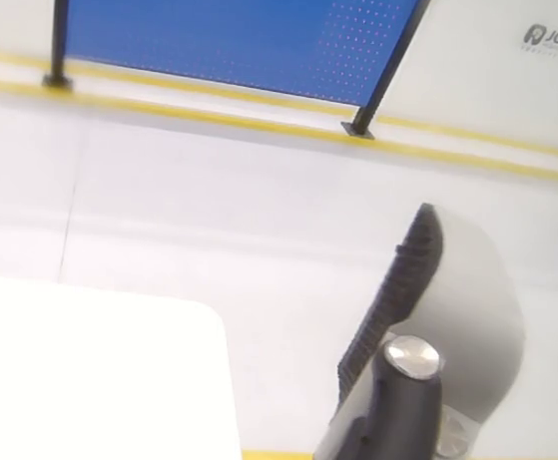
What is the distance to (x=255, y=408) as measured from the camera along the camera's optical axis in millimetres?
1143

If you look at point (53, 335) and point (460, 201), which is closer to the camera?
point (53, 335)

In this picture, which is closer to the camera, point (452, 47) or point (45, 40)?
point (45, 40)

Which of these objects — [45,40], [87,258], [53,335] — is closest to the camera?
[53,335]

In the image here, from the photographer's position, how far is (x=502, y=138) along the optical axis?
109.42 inches

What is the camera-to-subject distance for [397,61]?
232.6cm

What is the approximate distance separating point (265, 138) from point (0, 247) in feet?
3.915

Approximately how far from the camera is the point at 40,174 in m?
1.484

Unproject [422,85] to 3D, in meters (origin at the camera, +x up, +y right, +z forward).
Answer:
(0.679, 0.659, 2.460)

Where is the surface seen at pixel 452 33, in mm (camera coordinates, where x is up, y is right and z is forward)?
(862, 748, 2312)

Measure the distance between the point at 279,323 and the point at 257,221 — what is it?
425 mm

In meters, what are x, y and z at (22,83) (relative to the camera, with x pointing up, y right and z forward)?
(0.620, -1.056, 1.821)

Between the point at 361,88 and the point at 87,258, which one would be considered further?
the point at 361,88

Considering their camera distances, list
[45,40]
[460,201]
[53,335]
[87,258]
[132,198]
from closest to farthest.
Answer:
1. [53,335]
2. [87,258]
3. [132,198]
4. [45,40]
5. [460,201]

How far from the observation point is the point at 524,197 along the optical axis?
95.12 inches

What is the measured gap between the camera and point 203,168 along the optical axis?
5.874 ft

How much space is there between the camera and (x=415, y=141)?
2493 millimetres

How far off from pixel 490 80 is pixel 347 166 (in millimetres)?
914

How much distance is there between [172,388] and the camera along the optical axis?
0.412 metres

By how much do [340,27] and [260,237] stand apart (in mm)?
1094

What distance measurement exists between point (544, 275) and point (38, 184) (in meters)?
1.822

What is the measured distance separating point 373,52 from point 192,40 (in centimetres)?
81.1

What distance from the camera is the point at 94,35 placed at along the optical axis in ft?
6.195
